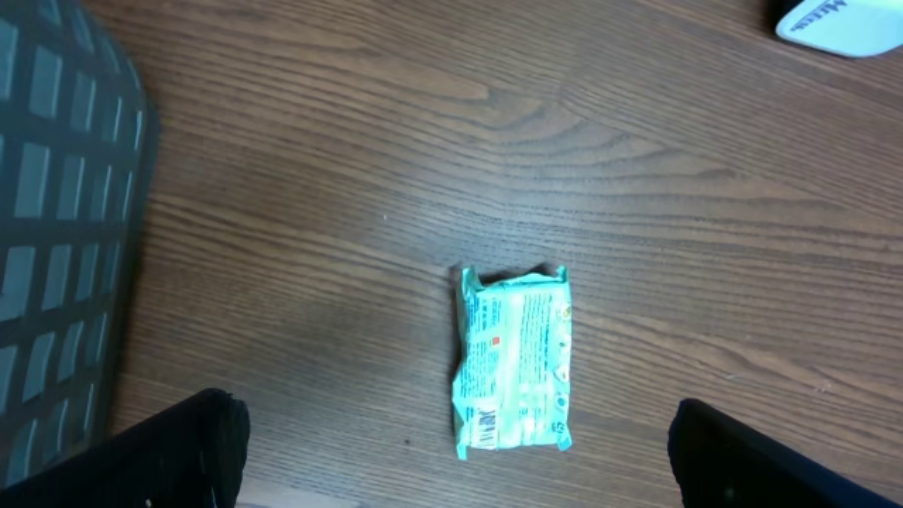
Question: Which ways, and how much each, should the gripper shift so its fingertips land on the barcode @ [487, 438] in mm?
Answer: right by 22 mm / down by 160 mm / forward by 140 mm

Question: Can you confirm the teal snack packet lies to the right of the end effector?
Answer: yes

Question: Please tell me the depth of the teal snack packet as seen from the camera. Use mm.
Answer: 285 mm

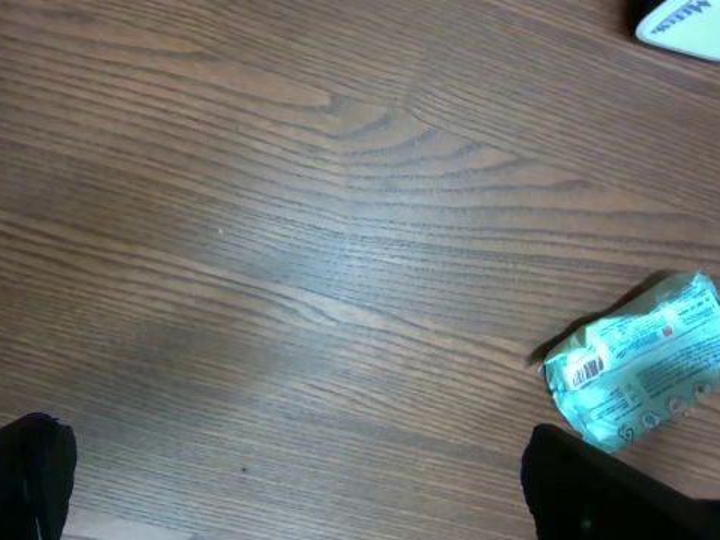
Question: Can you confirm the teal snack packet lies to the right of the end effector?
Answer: yes

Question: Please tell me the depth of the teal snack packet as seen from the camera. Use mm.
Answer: 324 mm

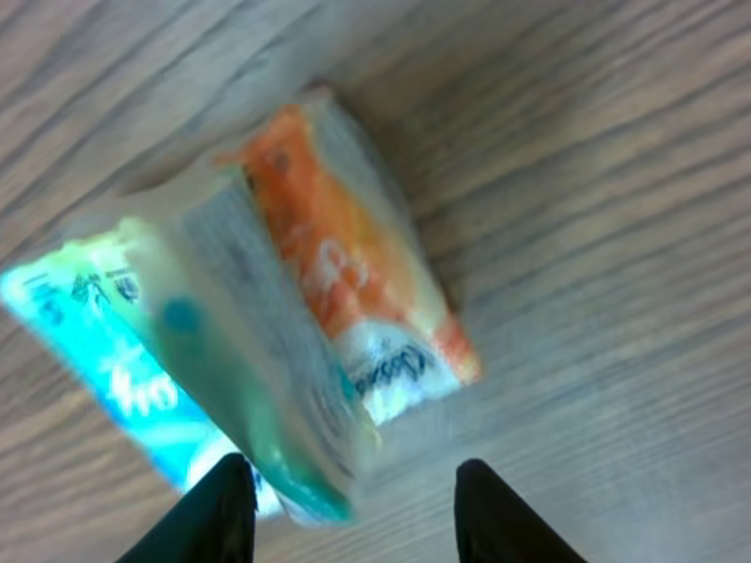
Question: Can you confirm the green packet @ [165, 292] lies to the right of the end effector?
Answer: no

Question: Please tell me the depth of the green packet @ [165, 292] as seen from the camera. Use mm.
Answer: 95 mm

